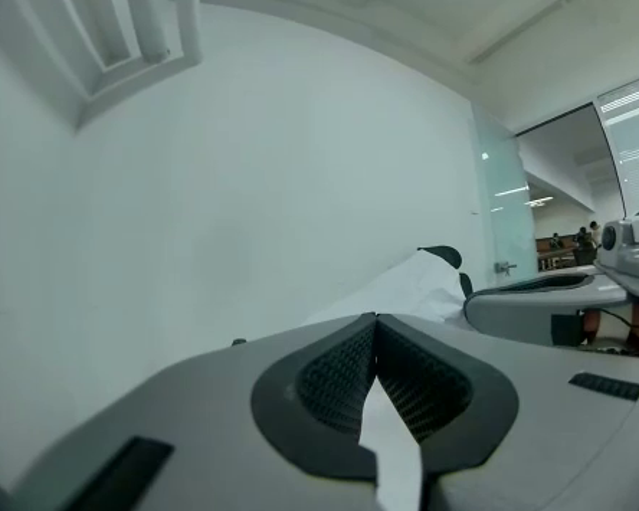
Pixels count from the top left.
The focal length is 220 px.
Query: Quick check: how far is pixel (511,115) from pixel (251,268)?
(A) 182 cm (B) 481 cm (C) 782 cm (D) 296 cm
Result: (D) 296 cm
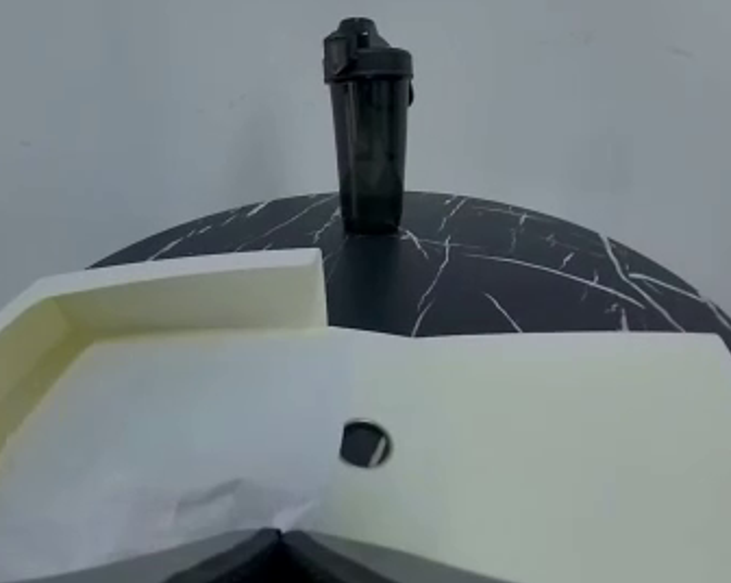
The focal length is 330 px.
Query: Quick check: how far is pixel (27,207) from pixel (373,416)?
(A) 34 cm (B) 60 cm (C) 107 cm (D) 190 cm
Result: (C) 107 cm
